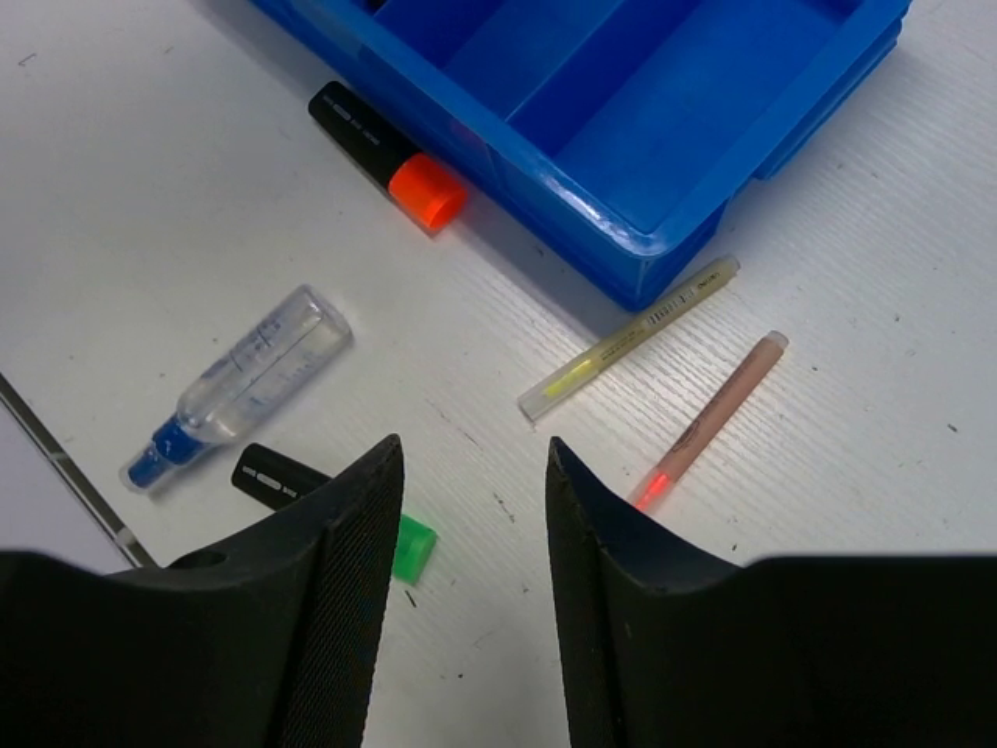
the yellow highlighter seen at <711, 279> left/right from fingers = Right by 10 centimeters
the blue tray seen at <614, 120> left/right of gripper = Right
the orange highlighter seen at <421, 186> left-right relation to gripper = Left
